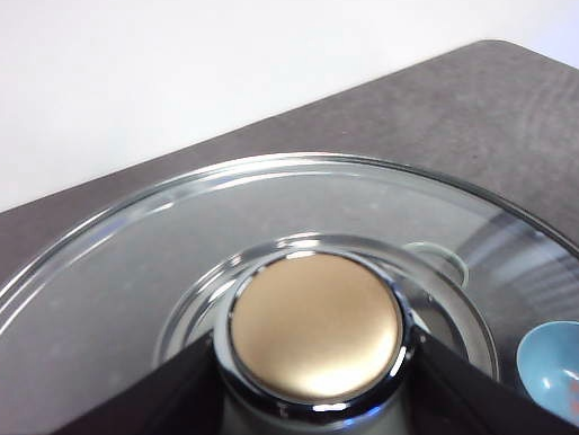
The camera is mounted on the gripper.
[request] Point 225,299 is it farther from camera than point 189,1? (yes/no)
[reply] No.
[request] Can you tell me which is farther away, point 189,65 or point 361,69?
[reply] Point 361,69.
[request] Is the camera more than 50 cm away from point 151,153? (yes/no)
[reply] Yes.
